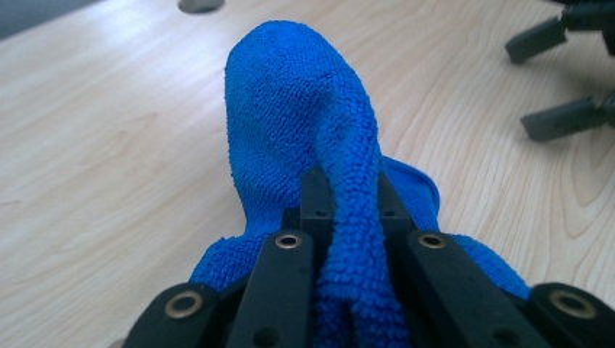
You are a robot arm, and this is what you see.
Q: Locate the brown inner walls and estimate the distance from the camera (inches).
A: Not in this picture
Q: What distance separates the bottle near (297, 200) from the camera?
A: Not in this picture
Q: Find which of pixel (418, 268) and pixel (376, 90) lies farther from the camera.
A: Pixel (376, 90)
